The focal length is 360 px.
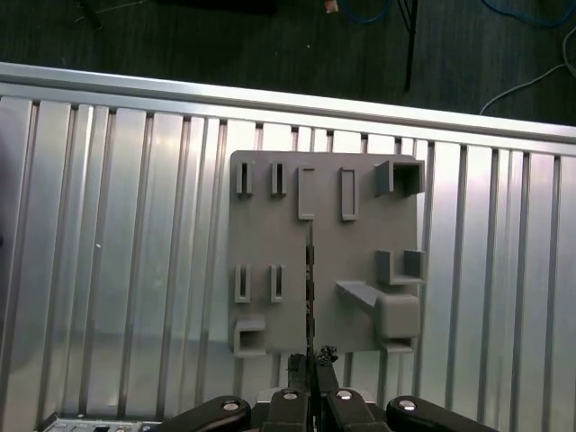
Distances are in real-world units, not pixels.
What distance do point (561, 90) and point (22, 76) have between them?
5.371 ft

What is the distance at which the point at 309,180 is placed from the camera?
14.89 inches

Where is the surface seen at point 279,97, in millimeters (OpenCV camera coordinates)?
(-8, -136, 393)

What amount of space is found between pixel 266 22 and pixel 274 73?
17.8cm

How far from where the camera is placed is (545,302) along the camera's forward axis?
0.410 m

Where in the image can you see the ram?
[310,271]

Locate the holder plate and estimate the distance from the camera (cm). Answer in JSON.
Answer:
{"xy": [360, 244], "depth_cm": 38.9}

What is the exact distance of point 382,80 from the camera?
1.236 m

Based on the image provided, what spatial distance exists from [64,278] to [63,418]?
13.8 centimetres

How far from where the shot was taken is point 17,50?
1120 mm

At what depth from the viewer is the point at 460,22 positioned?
50.49 inches

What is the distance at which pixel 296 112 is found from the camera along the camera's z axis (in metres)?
0.400

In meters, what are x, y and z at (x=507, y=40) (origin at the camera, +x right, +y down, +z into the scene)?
(0.811, -0.663, 1.298)

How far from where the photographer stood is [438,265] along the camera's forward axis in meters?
0.402

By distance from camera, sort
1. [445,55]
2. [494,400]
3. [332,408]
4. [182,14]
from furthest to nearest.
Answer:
1. [445,55]
2. [182,14]
3. [494,400]
4. [332,408]

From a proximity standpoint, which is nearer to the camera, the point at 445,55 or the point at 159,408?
the point at 159,408

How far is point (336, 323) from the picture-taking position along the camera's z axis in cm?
38.5

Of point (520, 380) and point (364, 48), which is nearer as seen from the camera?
point (520, 380)

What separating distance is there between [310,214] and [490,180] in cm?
22.0
